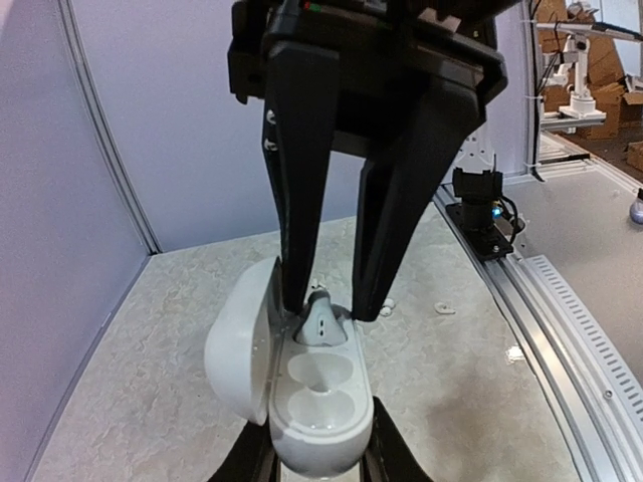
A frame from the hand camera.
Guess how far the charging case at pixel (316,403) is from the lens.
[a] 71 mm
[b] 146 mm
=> a
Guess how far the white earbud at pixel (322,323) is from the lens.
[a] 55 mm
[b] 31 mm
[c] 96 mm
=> c
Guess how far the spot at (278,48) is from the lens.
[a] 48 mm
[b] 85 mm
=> b
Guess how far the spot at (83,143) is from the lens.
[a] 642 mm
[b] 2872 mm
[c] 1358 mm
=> a
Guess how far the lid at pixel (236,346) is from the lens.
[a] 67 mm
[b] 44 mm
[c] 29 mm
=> a
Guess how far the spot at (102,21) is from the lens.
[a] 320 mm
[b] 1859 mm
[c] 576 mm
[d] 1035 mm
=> c
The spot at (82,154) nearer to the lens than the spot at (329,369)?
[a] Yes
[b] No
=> b
